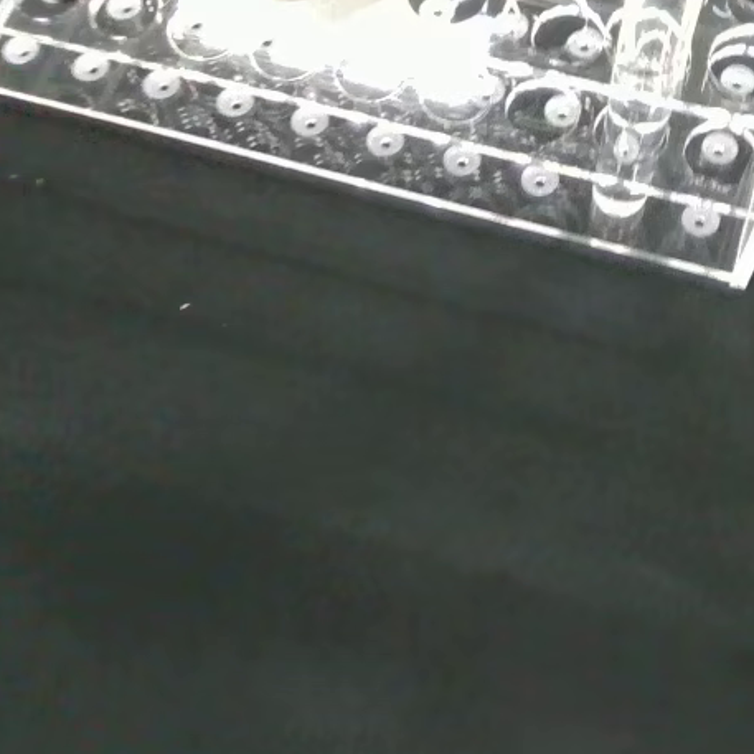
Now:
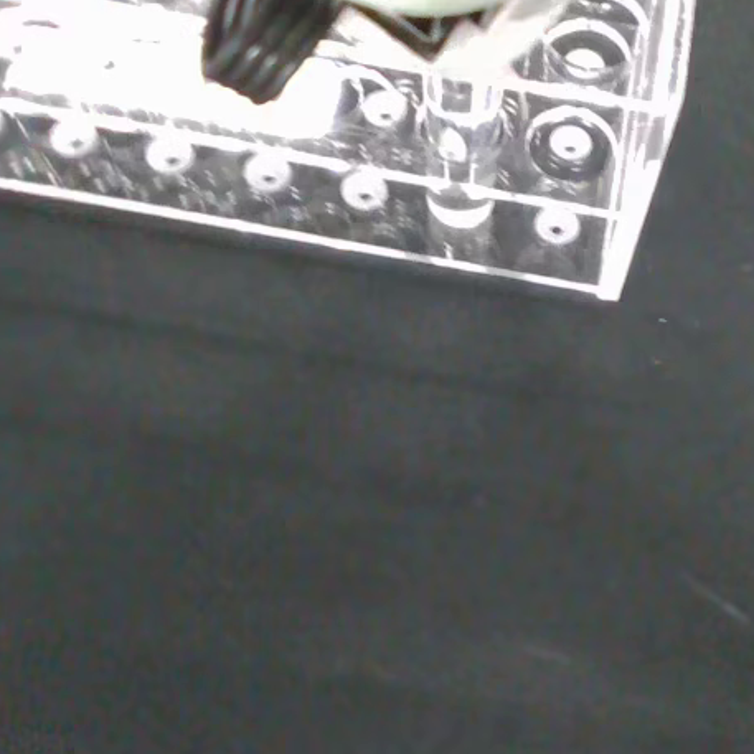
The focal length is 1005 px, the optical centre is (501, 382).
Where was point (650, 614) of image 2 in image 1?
[746, 553]
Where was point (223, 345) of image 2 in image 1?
[413, 298]
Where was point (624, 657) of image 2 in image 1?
[720, 585]
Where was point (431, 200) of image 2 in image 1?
[596, 192]
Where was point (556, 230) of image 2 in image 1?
[699, 223]
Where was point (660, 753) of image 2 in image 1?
[743, 664]
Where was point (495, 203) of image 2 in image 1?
[650, 198]
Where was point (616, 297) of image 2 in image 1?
[744, 286]
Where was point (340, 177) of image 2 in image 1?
[522, 168]
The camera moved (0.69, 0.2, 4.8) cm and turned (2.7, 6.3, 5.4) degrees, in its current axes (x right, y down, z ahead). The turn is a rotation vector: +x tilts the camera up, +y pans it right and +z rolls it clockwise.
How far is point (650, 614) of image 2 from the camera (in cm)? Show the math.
Same point in image 1: (746, 553)
Lens distortion: small
With the camera's turn undone = (746, 553) rotated by (-2.7, -6.3, -5.4) degrees = (650, 579)
Disparity in y = 579 - 614 = -35 px
Pixels from centre = 579 - 382 = 197 px
Depth = (focal length × move down - pixels from centre × move ahead) / disparity = (1005 × 0.2 - 197 × 4.8) / (-35) = (201 - 945.6) / (-35) = -744.6 / (-35) = 21.3 cm
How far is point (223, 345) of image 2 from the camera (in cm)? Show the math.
Same point in image 1: (413, 298)
Lens distortion: small
With the camera's turn undone = (413, 298) rotated by (-2.7, -6.3, -5.4) degrees = (295, 359)
Disparity in x = 295 - 223 = 72 px
Pixels from centre = 295 - 501 = -206 px
Depth = (focal length × move right - pixels from centre × move ahead) / disparity = (1005 × 0.69 - (-206) × 4.8) / 72 = (693.45 - (-988.8)) / 72 = 1682.25 / 72 = 23.4 cm
